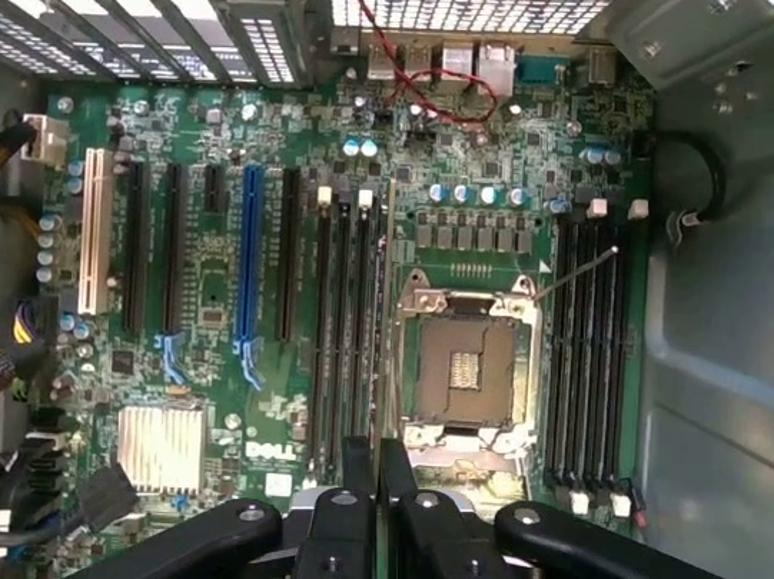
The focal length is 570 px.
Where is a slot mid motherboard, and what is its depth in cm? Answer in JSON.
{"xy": [286, 272], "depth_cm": 29.4}
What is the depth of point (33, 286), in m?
0.31
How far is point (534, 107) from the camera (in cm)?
29.5
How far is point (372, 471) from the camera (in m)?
0.12
